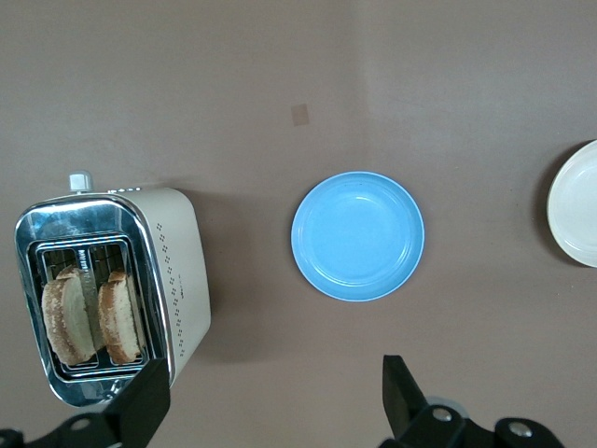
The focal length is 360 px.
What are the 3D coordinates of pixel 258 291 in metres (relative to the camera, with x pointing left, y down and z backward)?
(0.069, 0.103, -0.584)

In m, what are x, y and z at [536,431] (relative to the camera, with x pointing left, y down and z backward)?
(-0.061, 0.053, -0.093)

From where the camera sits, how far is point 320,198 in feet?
1.79

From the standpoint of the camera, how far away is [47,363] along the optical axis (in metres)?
0.41

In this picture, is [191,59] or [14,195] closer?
[191,59]

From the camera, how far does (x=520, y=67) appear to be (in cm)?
52.4

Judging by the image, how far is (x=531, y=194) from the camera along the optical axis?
55.1cm

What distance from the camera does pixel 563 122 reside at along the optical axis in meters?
0.53

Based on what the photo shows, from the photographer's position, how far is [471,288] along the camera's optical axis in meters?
0.57

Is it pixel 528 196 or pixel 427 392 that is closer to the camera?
pixel 528 196

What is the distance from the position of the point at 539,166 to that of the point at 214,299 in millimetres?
547

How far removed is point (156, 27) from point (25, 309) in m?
0.50

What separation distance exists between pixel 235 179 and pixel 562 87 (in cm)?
50.5

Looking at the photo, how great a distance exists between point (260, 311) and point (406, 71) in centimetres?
43.1

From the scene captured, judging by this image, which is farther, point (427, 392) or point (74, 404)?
point (427, 392)

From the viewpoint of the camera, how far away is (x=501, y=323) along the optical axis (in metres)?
0.58

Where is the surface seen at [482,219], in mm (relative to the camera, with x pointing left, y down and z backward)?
(-281, -13, -558)

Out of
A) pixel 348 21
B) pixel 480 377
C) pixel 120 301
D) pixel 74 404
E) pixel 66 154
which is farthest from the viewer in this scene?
pixel 480 377

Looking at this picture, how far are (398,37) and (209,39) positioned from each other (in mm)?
277

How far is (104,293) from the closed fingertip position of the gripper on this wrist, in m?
0.28

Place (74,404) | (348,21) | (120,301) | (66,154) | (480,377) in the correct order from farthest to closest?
(480,377), (66,154), (348,21), (74,404), (120,301)

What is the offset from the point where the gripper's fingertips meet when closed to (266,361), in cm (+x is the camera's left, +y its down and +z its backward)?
(4.8, 16.1, -43.9)

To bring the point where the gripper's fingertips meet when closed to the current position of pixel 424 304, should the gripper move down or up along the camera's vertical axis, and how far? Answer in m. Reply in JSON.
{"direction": "down", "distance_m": 0.062}

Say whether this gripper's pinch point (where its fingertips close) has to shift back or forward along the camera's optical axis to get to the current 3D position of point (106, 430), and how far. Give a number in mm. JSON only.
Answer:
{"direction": "back", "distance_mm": 63}

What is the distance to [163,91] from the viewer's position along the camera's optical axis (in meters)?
0.54

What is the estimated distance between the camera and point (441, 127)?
539mm

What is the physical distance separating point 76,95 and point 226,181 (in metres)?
0.26
